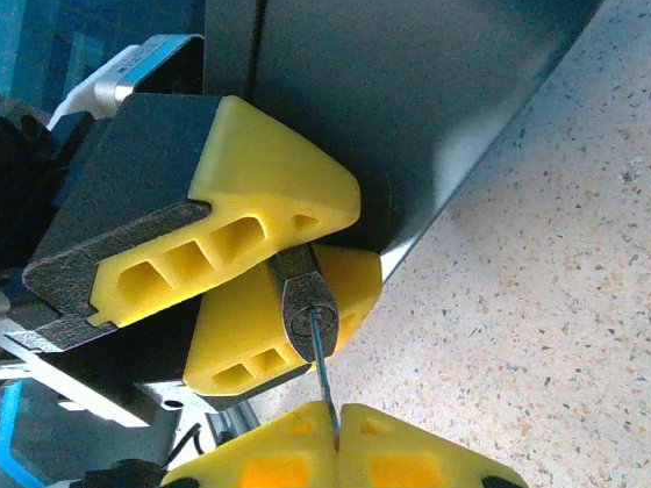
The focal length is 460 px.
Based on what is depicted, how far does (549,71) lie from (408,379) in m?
0.230

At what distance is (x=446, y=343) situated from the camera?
253 mm

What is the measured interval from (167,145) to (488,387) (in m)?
0.192

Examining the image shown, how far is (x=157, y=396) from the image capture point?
13.2 cm

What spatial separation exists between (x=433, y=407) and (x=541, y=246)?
0.107 m

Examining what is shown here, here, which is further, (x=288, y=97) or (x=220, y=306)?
(x=220, y=306)

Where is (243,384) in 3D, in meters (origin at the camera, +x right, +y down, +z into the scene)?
(-0.024, 0.041, 0.133)

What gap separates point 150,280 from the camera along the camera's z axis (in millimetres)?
99

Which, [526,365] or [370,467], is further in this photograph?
[526,365]

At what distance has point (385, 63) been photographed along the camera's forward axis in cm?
8.9

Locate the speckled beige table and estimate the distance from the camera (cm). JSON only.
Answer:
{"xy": [586, 278], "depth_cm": 19.0}

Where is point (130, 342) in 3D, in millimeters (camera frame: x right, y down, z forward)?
(-57, 29, 132)

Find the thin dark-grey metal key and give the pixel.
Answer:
[326,385]

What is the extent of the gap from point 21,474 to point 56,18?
606mm

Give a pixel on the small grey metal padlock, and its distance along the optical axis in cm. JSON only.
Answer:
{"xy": [306, 313], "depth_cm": 10.5}

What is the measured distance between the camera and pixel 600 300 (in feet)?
0.601

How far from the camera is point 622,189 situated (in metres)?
0.185

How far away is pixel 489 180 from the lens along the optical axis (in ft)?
0.819

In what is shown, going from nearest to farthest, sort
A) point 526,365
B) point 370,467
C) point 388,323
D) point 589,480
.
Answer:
point 370,467, point 589,480, point 526,365, point 388,323

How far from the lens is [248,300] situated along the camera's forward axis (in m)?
0.128
